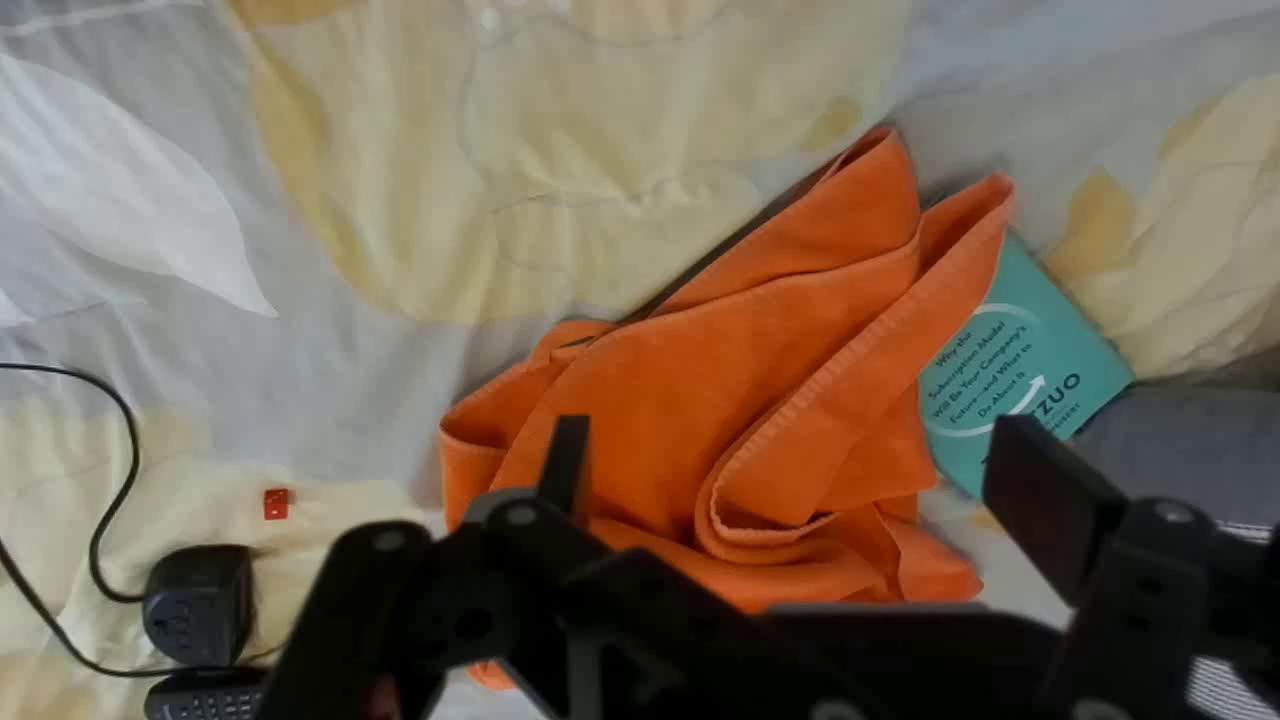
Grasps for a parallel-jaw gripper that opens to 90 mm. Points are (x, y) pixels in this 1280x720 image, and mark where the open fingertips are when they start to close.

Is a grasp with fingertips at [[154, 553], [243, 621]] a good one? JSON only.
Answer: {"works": false, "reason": "finger_hits_object"}

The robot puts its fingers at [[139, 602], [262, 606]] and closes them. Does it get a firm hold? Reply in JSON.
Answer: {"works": true}

